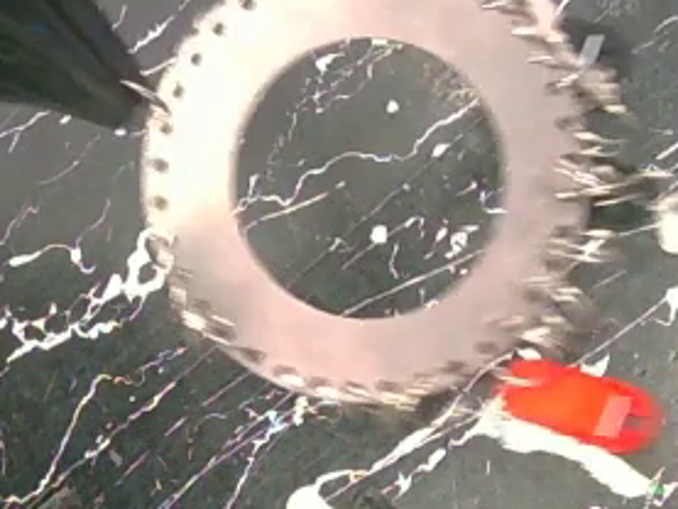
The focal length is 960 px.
Would the red key seen at x=600, y=412 go between two walls 0.8 centimetres apart?
No
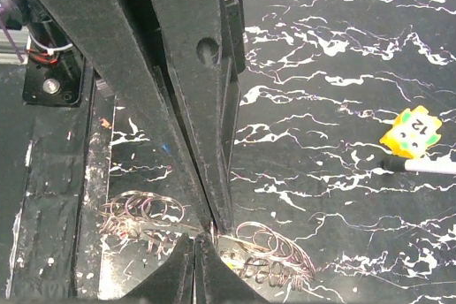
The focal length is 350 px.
Would the yellow numbered cube go between two walls 3 centimetres apart?
No
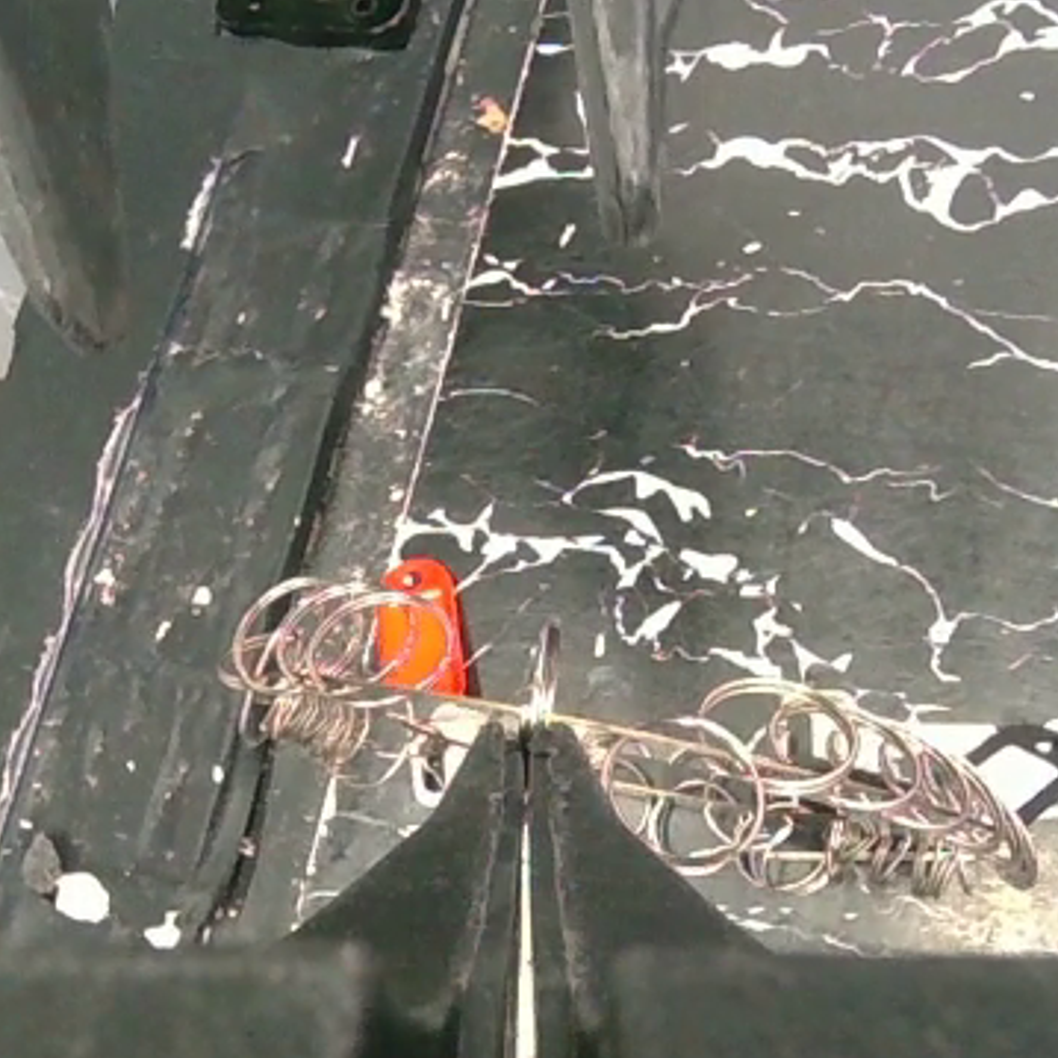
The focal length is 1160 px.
Would the orange-headed key go between two walls 5 centimetres apart?
Yes
